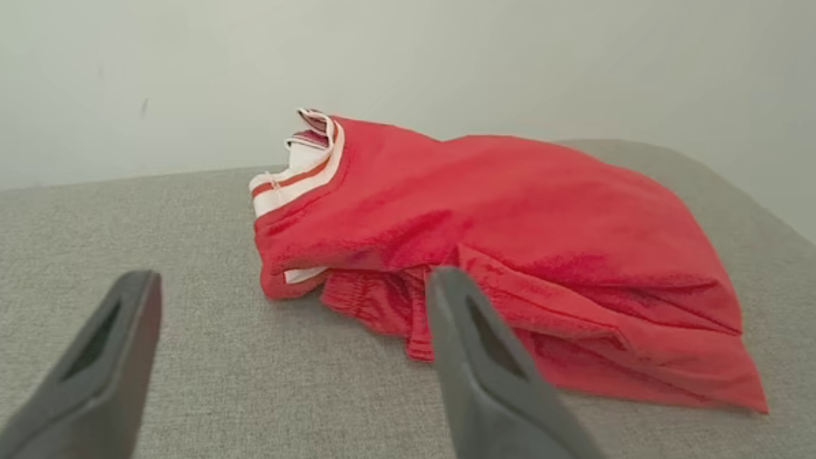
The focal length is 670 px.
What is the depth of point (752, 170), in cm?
66.8
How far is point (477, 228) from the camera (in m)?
0.28
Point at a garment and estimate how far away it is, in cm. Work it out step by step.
Position in the image: (522, 253)
Opposite edges: (251, 205), (738, 301)
Size in pixels = √((738 − 251)² + (301 − 205)²) = 496 px
True size ≈ 20.2 cm
Depth = focal length × true size ÷ size in pixels = 670 × 20.2 ÷ 496 = 27.3 cm
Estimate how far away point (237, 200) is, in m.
0.42
